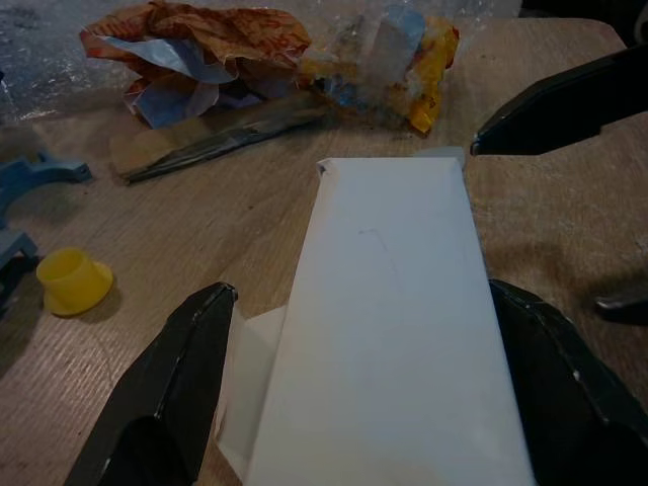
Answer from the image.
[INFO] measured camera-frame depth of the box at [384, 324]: 8.4 cm.
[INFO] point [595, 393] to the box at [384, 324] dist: 3.7 cm.
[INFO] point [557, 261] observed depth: 18.4 cm.
